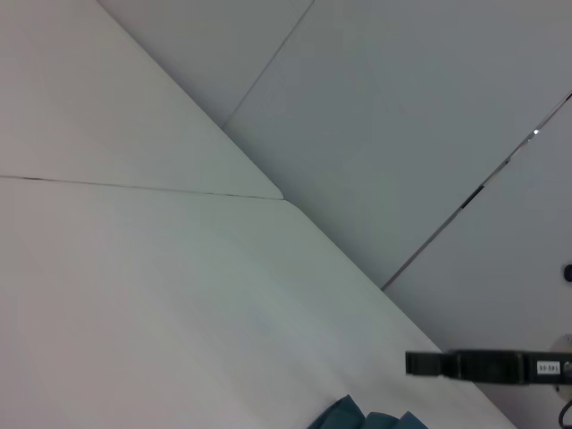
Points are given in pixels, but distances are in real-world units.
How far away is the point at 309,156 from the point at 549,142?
0.347 m

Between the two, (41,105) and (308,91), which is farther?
(308,91)

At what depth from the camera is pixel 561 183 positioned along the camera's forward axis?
72.5 cm

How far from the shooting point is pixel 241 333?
0.454 meters

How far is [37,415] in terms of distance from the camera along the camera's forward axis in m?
0.272

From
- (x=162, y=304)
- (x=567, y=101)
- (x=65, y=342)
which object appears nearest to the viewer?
(x=65, y=342)

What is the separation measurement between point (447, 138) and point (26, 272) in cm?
61.6

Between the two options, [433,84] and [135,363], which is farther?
[433,84]

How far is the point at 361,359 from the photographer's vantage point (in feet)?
1.867

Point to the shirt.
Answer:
[357, 418]

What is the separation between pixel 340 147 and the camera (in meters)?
0.864

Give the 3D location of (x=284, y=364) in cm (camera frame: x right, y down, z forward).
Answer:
(0.4, 12.4, 46.2)

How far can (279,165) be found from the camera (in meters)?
0.914

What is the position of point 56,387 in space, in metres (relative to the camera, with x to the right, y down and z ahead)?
(-0.119, 0.090, 0.293)

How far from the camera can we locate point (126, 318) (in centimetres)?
37.4

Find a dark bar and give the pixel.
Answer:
(420, 363)

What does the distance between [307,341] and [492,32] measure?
516 millimetres

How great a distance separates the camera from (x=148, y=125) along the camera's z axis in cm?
70.6

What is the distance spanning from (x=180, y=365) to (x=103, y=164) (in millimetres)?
248
